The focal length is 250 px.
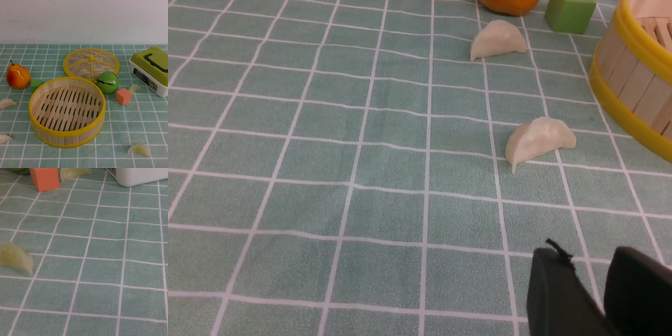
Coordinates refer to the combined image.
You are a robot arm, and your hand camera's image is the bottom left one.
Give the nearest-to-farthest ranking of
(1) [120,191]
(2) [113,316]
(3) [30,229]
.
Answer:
(2) [113,316] → (3) [30,229] → (1) [120,191]

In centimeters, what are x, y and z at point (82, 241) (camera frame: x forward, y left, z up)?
(34.2, 0.2, 1.4)

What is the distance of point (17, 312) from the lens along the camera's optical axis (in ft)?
0.87

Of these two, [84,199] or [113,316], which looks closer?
[113,316]

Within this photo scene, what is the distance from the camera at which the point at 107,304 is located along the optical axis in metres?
0.26

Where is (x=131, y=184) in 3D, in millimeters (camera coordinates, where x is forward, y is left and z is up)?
(438, -81, 118)

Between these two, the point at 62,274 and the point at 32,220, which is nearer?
the point at 62,274

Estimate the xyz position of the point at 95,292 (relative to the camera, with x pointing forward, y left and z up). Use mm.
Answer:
(276, -13, -44)

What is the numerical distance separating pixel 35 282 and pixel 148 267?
131 mm

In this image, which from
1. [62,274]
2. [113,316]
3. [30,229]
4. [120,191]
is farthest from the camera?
[120,191]

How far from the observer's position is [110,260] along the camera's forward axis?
1.019 ft

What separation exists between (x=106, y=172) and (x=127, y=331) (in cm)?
34.0

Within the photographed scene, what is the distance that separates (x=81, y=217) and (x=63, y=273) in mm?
113

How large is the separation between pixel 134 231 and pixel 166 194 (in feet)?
0.39

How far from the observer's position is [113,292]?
0.27 metres

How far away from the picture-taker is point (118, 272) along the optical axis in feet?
0.97

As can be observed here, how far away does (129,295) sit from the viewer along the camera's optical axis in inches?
10.60

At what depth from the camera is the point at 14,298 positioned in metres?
0.28

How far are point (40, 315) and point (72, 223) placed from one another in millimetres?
155

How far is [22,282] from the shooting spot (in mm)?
294

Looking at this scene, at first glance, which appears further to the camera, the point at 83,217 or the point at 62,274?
the point at 83,217

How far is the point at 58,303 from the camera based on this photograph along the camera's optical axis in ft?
0.88

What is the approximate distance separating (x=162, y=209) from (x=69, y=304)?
0.22 metres
